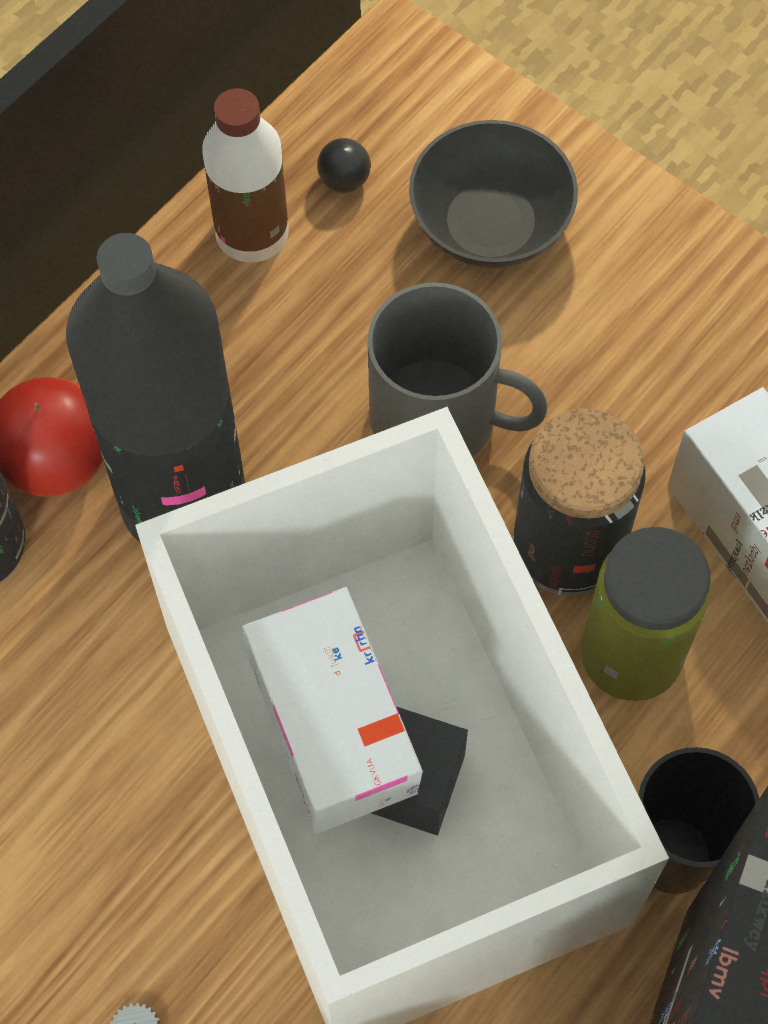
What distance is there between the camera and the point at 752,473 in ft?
3.982

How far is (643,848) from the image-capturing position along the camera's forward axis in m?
1.028

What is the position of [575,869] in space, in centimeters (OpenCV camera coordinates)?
(12.1, 22.6, 119.2)

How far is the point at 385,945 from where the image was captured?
1173 mm

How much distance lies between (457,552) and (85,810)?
0.291 metres

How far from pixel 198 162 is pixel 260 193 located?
21.1 cm

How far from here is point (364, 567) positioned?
50.30 inches

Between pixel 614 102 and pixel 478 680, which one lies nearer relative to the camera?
pixel 478 680

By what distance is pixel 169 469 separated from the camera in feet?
3.812

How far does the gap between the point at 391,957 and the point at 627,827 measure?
0.150m

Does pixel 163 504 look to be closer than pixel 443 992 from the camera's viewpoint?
No

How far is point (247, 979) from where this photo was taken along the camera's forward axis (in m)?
1.168

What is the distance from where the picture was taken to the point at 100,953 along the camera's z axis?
117.5cm

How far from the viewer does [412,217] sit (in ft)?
4.581

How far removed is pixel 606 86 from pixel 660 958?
1.363 metres

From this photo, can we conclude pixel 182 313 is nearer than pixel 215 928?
Yes

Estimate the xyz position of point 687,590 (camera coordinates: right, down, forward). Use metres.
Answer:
(0.180, 0.047, 1.120)
